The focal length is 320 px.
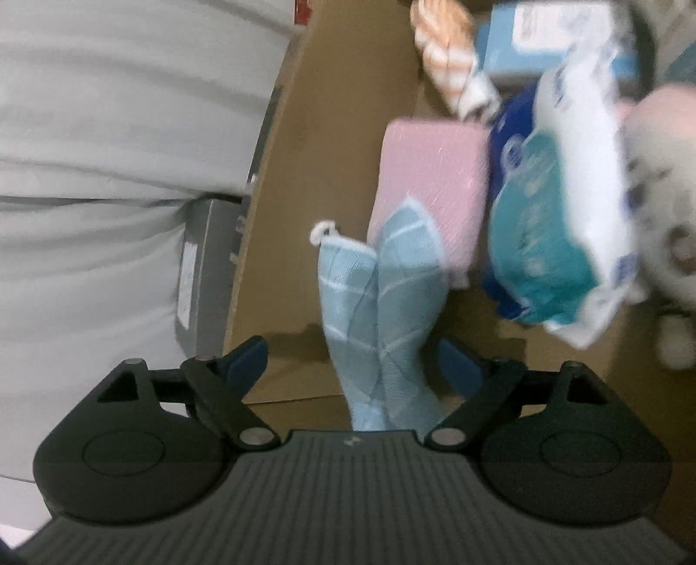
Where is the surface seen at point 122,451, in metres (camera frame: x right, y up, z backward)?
(-0.046, -0.034, -0.045)

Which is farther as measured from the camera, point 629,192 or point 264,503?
point 629,192

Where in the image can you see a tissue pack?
(561, 208)

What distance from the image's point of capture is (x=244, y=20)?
0.893 meters

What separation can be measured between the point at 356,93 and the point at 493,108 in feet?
0.332

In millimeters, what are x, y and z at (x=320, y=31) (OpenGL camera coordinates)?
(-25, 176, -179)

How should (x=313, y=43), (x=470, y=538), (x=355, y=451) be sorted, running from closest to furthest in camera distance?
1. (x=470, y=538)
2. (x=355, y=451)
3. (x=313, y=43)

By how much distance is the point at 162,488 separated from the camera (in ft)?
0.131

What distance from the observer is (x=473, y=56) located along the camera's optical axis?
198 mm

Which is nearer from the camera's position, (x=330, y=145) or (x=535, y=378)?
(x=535, y=378)

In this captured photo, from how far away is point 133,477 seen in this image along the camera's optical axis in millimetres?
40

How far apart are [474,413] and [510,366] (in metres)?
0.030

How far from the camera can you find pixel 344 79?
20.1 cm

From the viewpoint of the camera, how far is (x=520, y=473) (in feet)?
0.149

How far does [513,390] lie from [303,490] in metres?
0.059

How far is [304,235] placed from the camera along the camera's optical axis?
0.206 meters

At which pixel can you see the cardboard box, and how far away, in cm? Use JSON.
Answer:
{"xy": [330, 130], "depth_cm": 20.3}

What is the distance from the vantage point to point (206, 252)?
3.330ft

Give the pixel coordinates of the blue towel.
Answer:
[383, 313]

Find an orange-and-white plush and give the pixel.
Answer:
[443, 47]

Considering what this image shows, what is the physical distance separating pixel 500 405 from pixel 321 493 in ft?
0.157
